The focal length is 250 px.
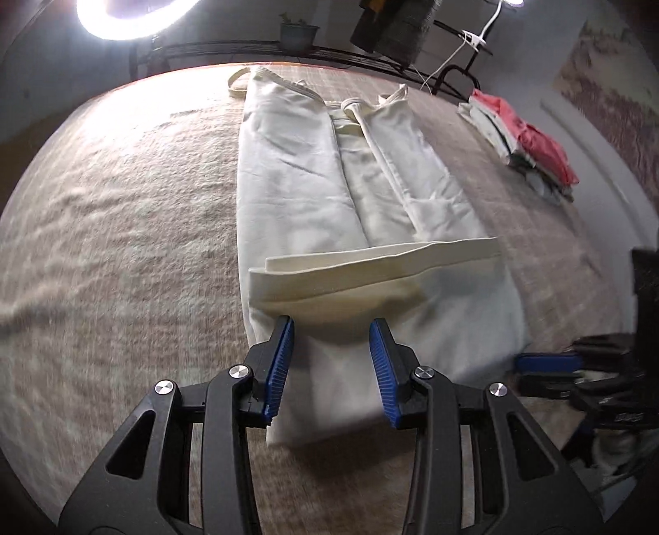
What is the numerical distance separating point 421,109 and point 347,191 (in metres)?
0.30

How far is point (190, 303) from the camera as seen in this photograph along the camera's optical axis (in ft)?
0.40

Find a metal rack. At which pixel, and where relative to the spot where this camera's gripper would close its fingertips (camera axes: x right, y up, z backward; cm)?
(288, 54), offset (-15.2, 77.9, -55.3)

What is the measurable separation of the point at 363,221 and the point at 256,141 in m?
0.11

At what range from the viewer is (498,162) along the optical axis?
1.083 feet

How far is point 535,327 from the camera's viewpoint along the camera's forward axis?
16.3 cm

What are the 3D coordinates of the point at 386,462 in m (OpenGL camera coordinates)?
(0.030, -0.106, -0.099)

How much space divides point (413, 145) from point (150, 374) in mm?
296

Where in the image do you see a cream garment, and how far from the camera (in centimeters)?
[312, 173], 17.9 centimeters

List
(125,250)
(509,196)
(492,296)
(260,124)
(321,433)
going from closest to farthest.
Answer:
(321,433)
(125,250)
(492,296)
(260,124)
(509,196)

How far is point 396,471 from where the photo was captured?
0.10 meters

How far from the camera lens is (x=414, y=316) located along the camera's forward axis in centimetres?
13.6

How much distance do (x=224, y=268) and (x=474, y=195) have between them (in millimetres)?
257

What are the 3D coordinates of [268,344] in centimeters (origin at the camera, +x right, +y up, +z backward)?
(-2.5, -3.4, -9.6)

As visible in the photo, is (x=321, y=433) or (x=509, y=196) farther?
(x=509, y=196)

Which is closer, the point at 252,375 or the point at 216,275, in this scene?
the point at 252,375

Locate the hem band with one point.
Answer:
[370, 263]

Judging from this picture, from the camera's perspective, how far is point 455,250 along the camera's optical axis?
15.6 centimetres

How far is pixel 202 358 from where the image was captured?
0.11 m

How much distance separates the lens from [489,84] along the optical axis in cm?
105.1
